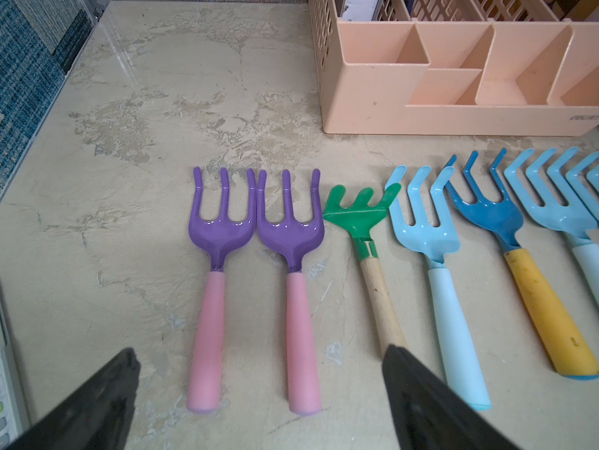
Measured from the camera, the farther of the dark green rake @ (359, 210) and the spot at (339, 382) is the dark green rake @ (359, 210).
Measured from the camera, the farther of the spot at (182, 342) and the spot at (197, 101) is the spot at (197, 101).
Measured from the camera, the farther of the spot at (375, 240) and the spot at (137, 394) is the spot at (375, 240).
